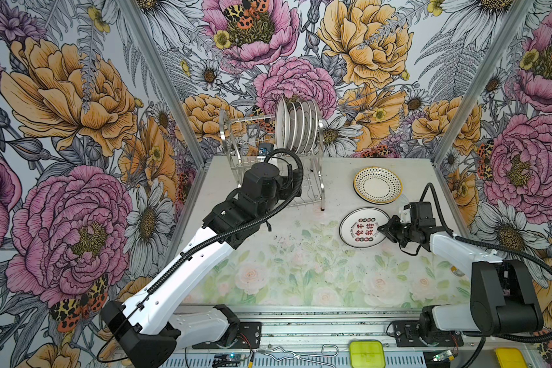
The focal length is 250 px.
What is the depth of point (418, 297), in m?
0.828
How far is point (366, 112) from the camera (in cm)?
107.3
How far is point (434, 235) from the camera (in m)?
0.641
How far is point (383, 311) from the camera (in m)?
0.824
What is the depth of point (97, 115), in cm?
66.2
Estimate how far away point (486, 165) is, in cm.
93.8
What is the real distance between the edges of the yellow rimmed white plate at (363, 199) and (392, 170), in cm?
20.5
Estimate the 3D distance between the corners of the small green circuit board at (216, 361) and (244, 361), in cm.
9.3
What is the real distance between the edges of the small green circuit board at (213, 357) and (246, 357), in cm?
10.3
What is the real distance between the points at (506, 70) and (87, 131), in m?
1.278
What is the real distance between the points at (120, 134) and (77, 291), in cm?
43.4
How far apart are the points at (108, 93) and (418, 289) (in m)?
1.135
